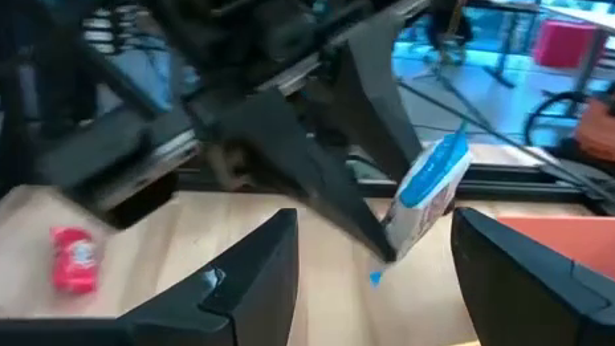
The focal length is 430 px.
Q: What's the distance to pixel (476, 57) from the camera position in cm? Round it. Reply in plain English.
A: In camera coordinates, pixel (476, 57) has a depth of 382 centimetres.
Q: Which is farther away in this picture, pixel (396, 25) or pixel (182, 337)? Reply in plain English.
A: Between pixel (396, 25) and pixel (182, 337), the object deeper in the scene is pixel (396, 25).
Q: What's the distance to pixel (111, 206) from the camera position in cm? Round it. Reply in plain English.
A: Pixel (111, 206) lies at roughly 16 centimetres from the camera.
Q: Tell me if pixel (613, 16) is farther away than pixel (561, 340). (yes/no)
A: Yes
Q: How far is pixel (111, 206) to pixel (613, 16) in cm? Round it. Reply in plain English.
A: Measured point to point, pixel (111, 206) and pixel (613, 16) are 423 centimetres apart.
Q: Pixel (223, 43) — depth in cm? Round it. Reply in plain English.
A: Pixel (223, 43) appears at a camera distance of 16 centimetres.
Q: How far is pixel (223, 43) located from pixel (561, 340) in cm? Round it. Reply in plain English.
A: Going straight from pixel (223, 43) to pixel (561, 340) covers 14 centimetres.
